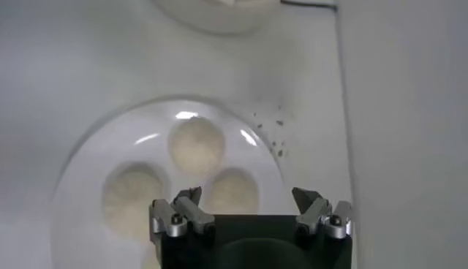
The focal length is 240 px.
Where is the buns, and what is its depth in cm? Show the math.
Location: (196, 145)
Opposite edges: (173, 129), (219, 163)
Span in the image = sqrt((219 - 173)^2 + (163 - 129)^2) = 57 px
Physical span ≈ 8.7 cm
Depth = focal length * physical span / span in the image = 240 * 8.7 / 57 = 36.6 cm
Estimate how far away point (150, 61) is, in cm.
37.3
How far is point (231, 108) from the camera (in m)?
0.386
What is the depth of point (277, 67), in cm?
44.2
